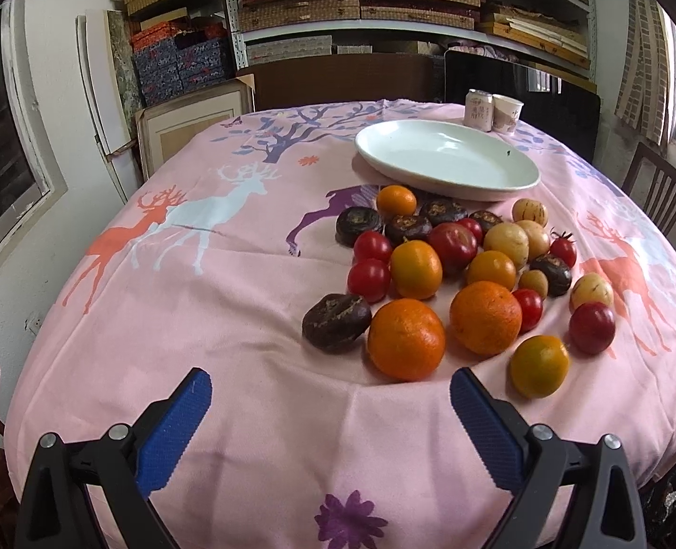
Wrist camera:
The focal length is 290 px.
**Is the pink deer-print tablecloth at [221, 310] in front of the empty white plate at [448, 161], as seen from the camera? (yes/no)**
yes

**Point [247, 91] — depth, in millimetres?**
approx. 1078 millimetres

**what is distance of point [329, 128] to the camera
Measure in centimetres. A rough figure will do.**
approx. 53 centimetres

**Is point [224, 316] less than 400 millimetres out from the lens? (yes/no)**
yes

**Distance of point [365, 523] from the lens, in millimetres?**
approx. 88 millimetres

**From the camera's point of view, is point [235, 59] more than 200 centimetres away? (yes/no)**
no

